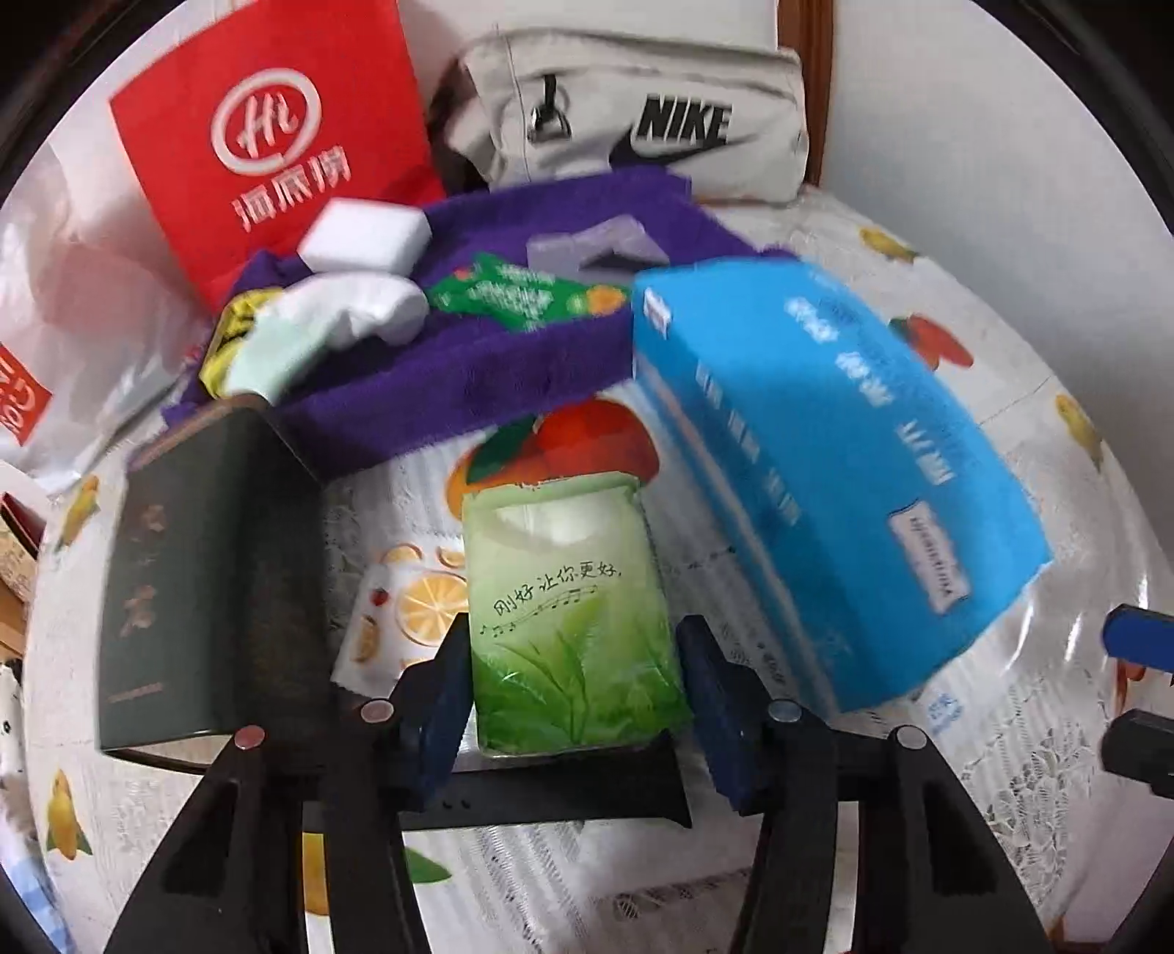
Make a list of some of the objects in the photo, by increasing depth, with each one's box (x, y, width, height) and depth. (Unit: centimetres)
- blue box: [633, 260, 418, 455]; 8.8 cm
- green snack packet: [464, 473, 226, 281]; 10.1 cm
- black plastic object: [400, 733, 292, 98]; 11.1 cm
- purple fabric bin: [164, 168, 592, 311]; 15.8 cm
- green snack packet: [427, 254, 200, 77]; 21.7 cm
- white small box: [298, 198, 133, 79]; 22.6 cm

